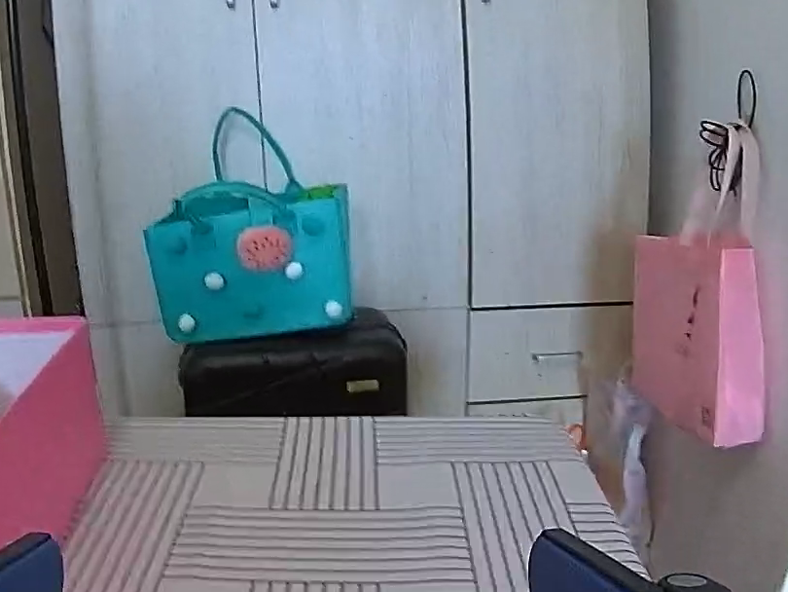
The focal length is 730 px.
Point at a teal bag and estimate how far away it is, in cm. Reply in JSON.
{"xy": [245, 260], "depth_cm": 107.5}
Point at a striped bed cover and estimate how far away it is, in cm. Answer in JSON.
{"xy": [304, 576], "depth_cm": 41.2}
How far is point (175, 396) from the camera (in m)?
1.39
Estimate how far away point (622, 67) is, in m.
1.12
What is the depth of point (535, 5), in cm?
109.0
